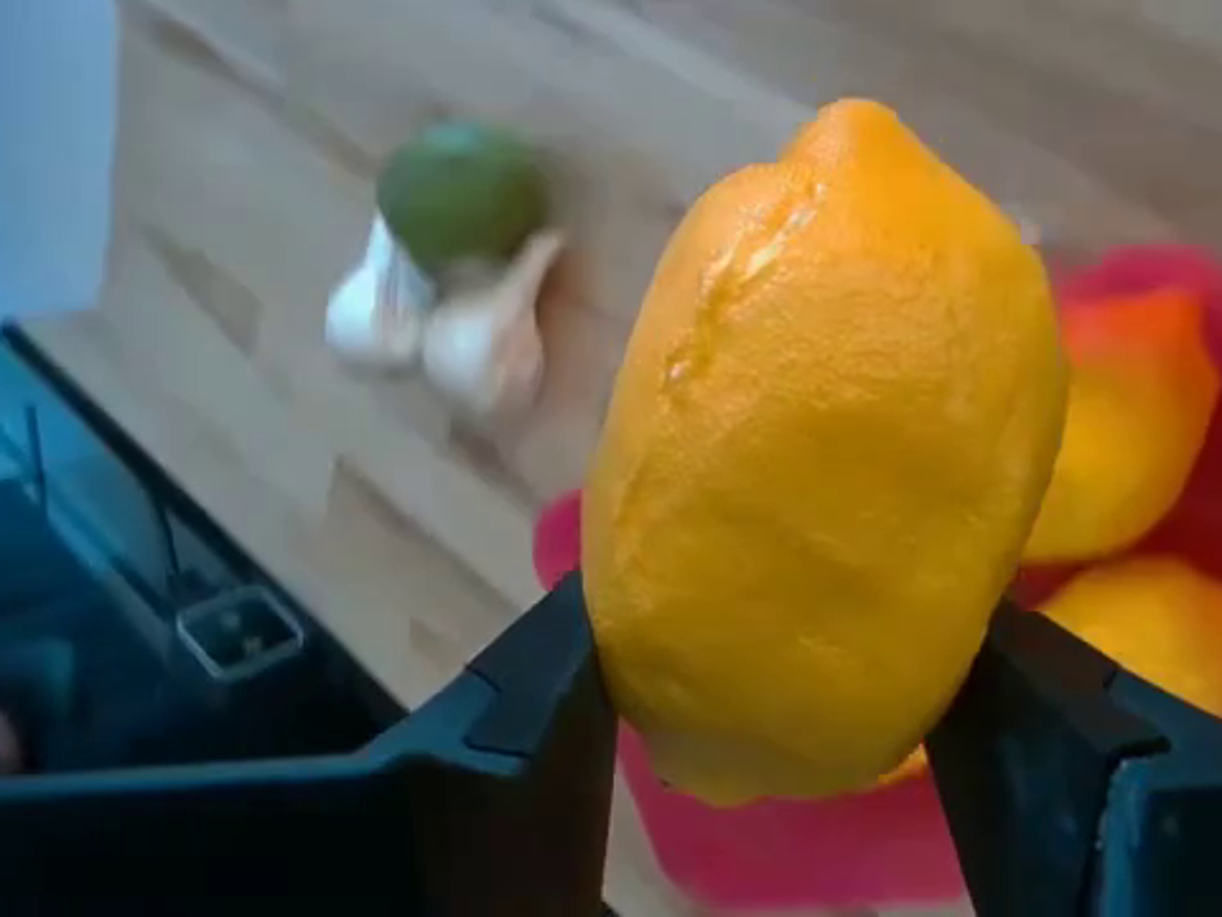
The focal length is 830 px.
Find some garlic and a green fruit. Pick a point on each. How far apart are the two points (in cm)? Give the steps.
Garlic: pixel (482, 342), depth ≈ 27.8 cm
Green fruit: pixel (459, 179), depth ≈ 26.5 cm
Difference across the image ≈ 5.1 cm
Depth difference = 27.8 - 26.5 = 1.3 cm
Straight-line distance = √(difference across the image² + depth difference²) = √(5.1² + 1.3²) = 5.3 cm
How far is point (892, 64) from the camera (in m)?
0.225
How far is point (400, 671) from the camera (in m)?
0.389
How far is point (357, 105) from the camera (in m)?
0.327
